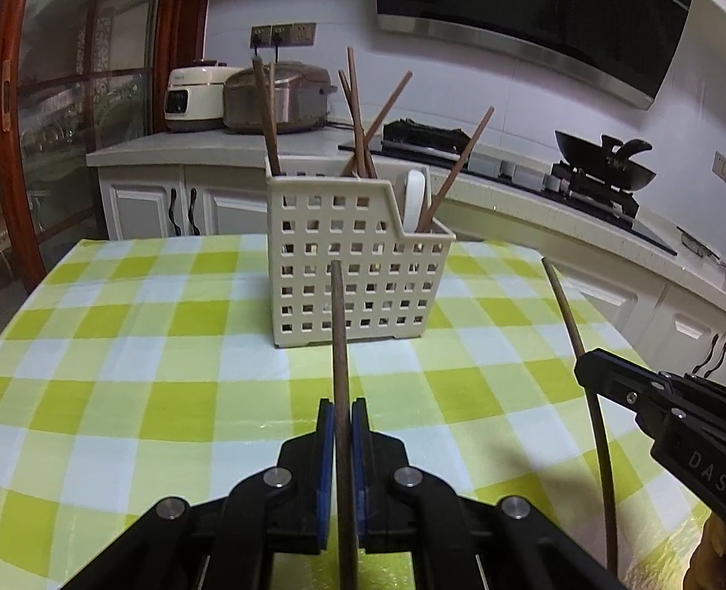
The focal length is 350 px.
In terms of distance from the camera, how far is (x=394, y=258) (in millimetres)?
271

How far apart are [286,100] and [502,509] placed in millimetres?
930

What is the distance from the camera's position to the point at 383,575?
14.6cm

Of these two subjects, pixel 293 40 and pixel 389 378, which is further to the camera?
pixel 293 40

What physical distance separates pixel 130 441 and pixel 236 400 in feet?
0.29

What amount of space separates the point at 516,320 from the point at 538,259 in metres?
0.25

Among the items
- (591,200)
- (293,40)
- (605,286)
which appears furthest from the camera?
(293,40)

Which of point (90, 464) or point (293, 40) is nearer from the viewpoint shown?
point (90, 464)

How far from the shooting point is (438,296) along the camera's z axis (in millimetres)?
404

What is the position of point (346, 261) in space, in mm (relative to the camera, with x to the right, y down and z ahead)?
(-12, -26, 262)

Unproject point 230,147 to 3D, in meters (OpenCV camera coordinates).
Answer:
(-0.276, -0.319, 0.653)

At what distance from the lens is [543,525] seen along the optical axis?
0.05m

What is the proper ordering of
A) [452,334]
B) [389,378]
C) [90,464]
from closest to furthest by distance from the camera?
[90,464] < [389,378] < [452,334]

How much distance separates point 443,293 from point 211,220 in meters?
0.61

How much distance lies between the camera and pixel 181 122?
904 millimetres

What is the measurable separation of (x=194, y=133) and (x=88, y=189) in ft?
1.53

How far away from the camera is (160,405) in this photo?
0.22 metres

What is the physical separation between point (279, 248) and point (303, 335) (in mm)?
85

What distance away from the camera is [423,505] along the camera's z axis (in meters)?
0.06

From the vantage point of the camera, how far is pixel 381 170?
0.997ft

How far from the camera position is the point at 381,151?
0.71 metres

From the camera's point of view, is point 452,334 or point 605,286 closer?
point 452,334

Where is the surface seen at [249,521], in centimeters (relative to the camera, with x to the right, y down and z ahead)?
(-2.3, 4.5, 5.6)
